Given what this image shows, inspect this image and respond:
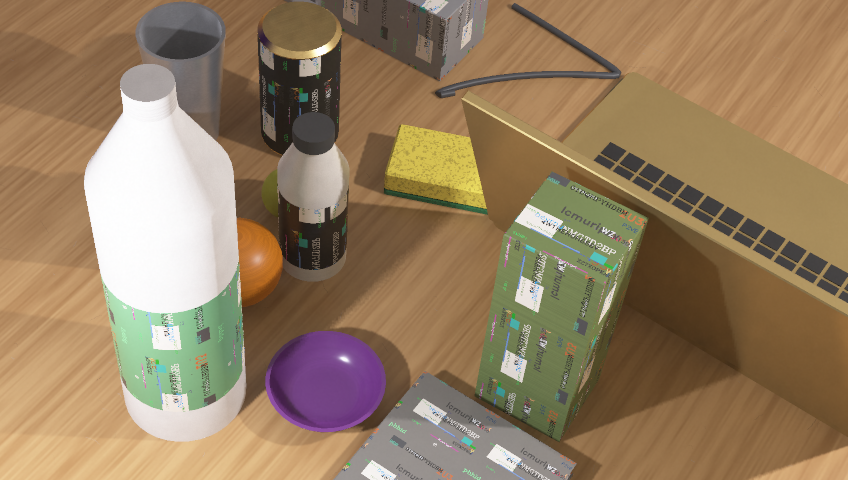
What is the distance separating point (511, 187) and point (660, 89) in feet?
0.873

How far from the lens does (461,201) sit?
43.54 inches

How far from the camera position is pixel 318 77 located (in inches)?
41.95

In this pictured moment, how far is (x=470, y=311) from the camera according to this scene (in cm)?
105.0

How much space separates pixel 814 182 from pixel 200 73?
20.43 inches

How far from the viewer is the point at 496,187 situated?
1.023 m

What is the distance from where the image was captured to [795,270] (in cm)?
108.3

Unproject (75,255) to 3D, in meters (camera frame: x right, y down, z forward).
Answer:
(-0.272, 0.012, 1.058)

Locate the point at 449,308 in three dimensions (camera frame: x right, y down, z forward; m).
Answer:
(0.020, 0.053, 1.050)

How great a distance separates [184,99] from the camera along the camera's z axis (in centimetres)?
107.6

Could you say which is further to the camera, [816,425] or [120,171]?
[816,425]

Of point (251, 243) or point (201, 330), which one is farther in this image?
point (251, 243)

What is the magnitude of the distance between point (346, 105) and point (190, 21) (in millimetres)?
161

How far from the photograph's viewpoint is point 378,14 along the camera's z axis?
3.926 ft

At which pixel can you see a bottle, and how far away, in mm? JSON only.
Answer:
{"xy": [169, 262], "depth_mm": 802}

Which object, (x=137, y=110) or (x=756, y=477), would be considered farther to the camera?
(x=756, y=477)

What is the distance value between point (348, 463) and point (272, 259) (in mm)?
167

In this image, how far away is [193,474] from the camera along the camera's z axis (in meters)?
0.945
